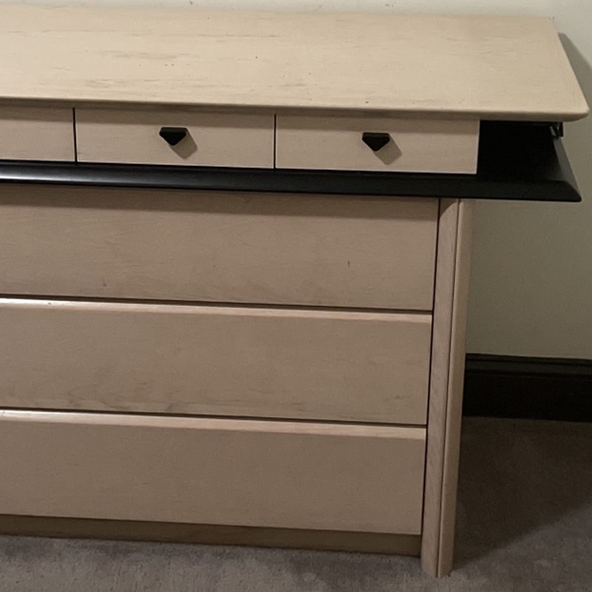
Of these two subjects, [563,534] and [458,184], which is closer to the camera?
[458,184]

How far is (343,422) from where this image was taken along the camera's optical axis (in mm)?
1912

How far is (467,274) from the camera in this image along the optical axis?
1774 mm

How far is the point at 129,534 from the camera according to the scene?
80.7 inches

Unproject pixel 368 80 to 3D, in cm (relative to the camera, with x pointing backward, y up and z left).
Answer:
(-174, 30, -10)

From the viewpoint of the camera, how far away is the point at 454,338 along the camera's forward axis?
1.82m

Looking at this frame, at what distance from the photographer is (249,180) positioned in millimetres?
1695

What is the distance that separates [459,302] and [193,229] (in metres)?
0.40

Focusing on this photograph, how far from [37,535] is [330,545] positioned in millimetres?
483

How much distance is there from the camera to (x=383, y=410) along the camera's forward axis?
189 centimetres

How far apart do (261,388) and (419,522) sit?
338 mm

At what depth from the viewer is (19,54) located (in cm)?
182

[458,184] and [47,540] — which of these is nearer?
[458,184]

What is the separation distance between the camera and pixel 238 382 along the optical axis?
6.15 feet

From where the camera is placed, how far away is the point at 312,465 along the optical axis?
6.34 ft

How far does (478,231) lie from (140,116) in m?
0.83

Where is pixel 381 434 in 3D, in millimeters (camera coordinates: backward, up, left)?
(-1905, -209, -129)

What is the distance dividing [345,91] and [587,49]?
2.09ft

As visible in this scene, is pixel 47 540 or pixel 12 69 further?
pixel 47 540

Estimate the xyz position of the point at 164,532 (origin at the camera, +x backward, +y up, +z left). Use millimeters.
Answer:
(-2046, -384, 215)

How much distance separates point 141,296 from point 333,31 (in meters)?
0.54
